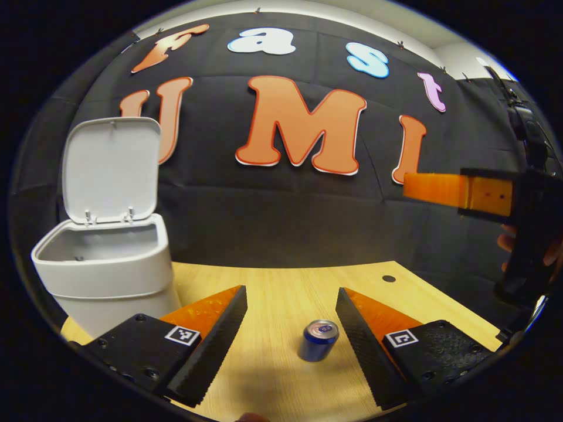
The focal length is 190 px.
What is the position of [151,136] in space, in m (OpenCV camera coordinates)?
(-0.115, -0.074, 0.123)

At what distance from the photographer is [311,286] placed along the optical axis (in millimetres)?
261

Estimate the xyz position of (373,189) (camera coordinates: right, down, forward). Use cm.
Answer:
(15.7, -4.3, 29.1)

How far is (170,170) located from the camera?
0.240 metres

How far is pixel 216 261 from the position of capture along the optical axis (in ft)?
0.952

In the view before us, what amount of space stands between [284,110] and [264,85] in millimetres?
57

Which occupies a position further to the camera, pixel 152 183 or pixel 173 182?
pixel 173 182

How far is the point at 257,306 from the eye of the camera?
20.9 centimetres

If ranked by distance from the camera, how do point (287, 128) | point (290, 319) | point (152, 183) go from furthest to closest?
point (287, 128) > point (290, 319) > point (152, 183)

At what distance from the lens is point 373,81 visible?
234mm

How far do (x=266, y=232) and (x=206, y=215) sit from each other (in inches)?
3.86

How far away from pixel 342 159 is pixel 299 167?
0.226 feet

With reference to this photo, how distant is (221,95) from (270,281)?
1.084 ft

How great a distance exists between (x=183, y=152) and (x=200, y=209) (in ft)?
0.331

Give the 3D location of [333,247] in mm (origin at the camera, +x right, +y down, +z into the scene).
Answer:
(90, 71, 311)

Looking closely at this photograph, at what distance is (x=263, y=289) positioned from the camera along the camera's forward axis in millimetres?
247

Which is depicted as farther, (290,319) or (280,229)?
(280,229)

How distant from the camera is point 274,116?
9.27 inches

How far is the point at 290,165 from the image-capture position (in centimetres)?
26.0

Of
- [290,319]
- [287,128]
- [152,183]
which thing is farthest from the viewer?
[287,128]

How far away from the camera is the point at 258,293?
238mm

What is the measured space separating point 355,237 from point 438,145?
322 millimetres
